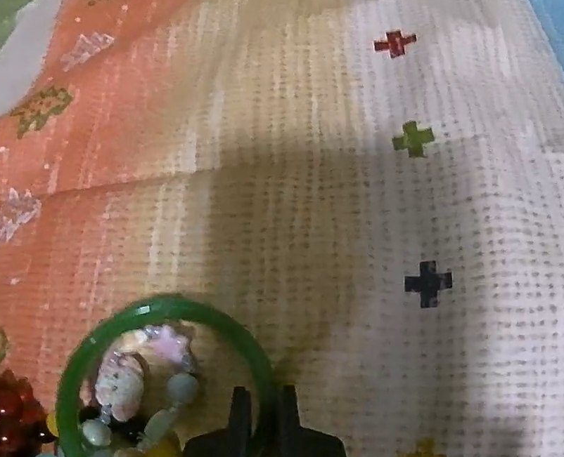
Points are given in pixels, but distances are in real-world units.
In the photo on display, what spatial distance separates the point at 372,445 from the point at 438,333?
40 mm

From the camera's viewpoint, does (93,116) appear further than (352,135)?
Yes

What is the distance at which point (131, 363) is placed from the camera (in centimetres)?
13.6

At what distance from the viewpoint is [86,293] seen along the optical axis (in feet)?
0.519

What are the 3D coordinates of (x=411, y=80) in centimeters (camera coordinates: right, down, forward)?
(5.5, -6.5, 17.3)

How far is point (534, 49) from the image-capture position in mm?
170

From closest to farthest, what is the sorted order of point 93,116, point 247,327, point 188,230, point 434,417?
point 434,417, point 247,327, point 188,230, point 93,116

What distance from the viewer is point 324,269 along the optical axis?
144 millimetres

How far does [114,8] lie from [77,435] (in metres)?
0.279

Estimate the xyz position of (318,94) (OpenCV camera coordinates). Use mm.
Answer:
(16, -58, 181)

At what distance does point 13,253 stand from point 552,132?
243 mm

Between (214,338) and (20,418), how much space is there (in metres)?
0.086

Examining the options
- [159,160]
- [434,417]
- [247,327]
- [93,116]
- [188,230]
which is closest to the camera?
[434,417]

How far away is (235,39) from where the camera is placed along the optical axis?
0.212 metres

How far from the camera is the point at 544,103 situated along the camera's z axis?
155 mm

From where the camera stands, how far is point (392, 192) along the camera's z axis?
15.2cm

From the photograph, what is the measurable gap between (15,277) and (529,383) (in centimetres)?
20.9

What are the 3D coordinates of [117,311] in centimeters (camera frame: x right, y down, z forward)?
(-6.2, 3.0, 15.2)

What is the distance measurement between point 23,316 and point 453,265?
17.1 centimetres

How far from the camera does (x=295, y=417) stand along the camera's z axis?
10.3cm

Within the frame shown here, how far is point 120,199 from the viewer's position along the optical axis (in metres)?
0.177

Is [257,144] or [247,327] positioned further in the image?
[257,144]

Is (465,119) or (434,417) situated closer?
(434,417)
